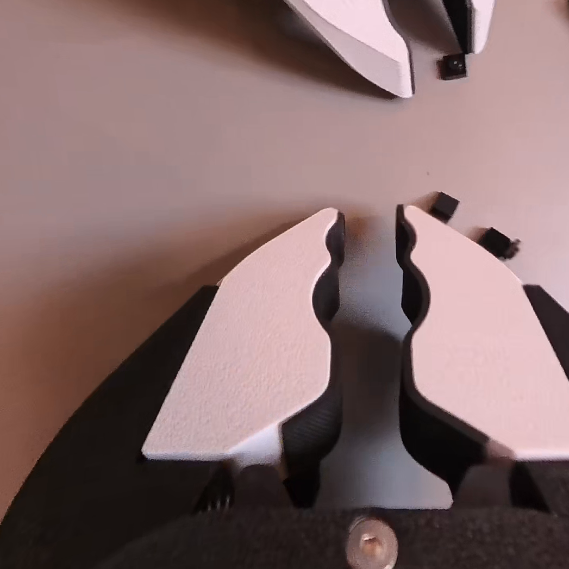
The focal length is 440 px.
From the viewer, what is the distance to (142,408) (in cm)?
7.8

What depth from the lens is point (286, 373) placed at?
78mm

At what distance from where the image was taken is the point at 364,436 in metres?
0.154

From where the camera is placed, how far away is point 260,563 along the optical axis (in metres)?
0.053

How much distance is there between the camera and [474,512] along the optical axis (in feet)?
0.170

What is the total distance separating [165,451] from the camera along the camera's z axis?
0.233 feet

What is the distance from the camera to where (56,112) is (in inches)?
7.23
